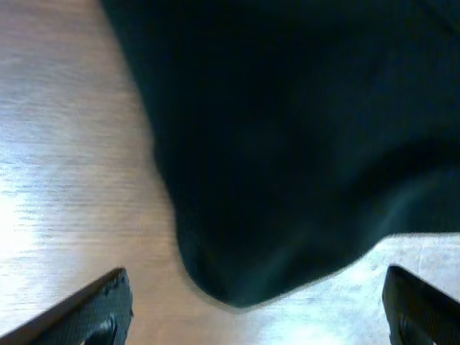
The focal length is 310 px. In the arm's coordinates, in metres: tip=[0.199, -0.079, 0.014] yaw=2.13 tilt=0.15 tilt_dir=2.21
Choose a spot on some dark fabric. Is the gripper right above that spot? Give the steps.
Dark fabric: at (357, 118)
Spot straight below the gripper: (247, 234)
Offset right in the picture ≈ 0.038 m
Offset up in the picture ≈ 0.044 m
Picture right, in the arm's axes = (cos(yaw), sin(yaw)) = (cos(2.13), sin(2.13)) = (-0.531, 0.848)
Picture up, in the arm's axes = (-sin(yaw), cos(yaw)) = (-0.848, -0.531)
Move = offset right × picture right + offset up × picture up = 0.038 × (-0.531, 0.848) + 0.044 × (-0.848, -0.531) = (-0.057, 0.009) m
Goal = tip + move = (0.199, -0.079) + (-0.057, 0.009) = (0.142, -0.070) m
Length of the move = √((-0.057)² + 0.009²) = 0.058 m
Lined up (within 0.02 m)? 0.058 ≥ 0.02, so no
